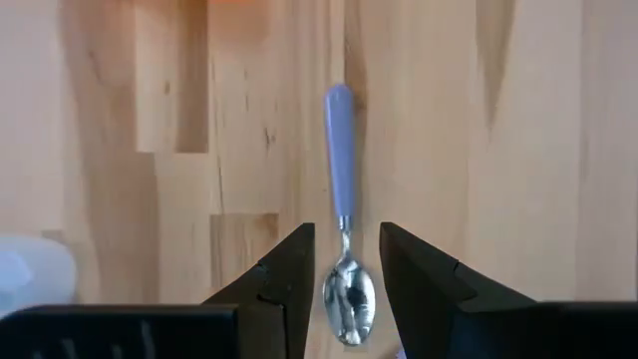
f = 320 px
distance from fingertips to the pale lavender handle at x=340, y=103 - 12.7 cm
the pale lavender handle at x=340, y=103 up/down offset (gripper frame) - 3.1 cm up
